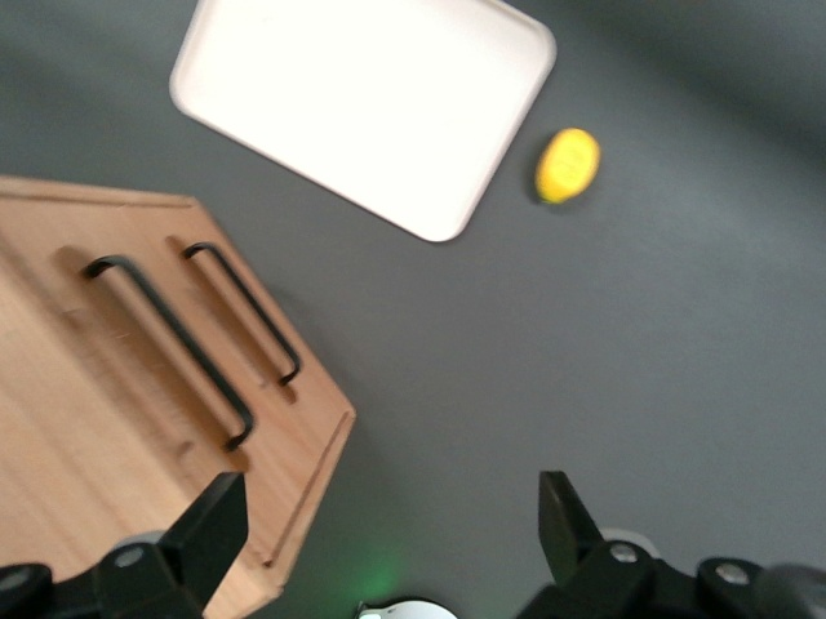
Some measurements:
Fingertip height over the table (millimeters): 472
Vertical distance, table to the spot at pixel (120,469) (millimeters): 338
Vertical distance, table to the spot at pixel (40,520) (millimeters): 338
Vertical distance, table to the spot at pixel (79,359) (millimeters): 333
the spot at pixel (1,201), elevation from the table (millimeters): 298
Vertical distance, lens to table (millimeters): 612
